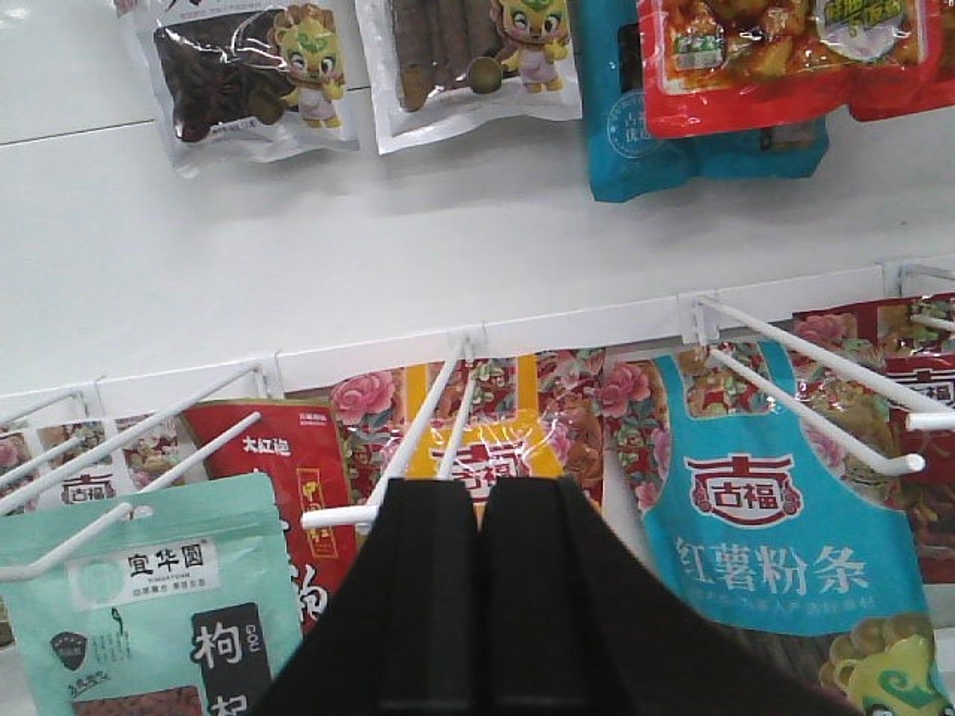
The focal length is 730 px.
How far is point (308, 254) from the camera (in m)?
0.548
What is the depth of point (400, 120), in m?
0.489
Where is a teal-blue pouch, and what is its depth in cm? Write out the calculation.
Pixel: (167, 618)
Opposite edges: (15, 633), (291, 585)
Size in the image = sqrt((291 - 15)^2 + (633 - 585)^2) = 280 px
Actual size: about 13.4 cm
Depth = focal length * actual size / size in the image = 730 * 13.4 / 280 = 34.9 cm
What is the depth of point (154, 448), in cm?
53.1
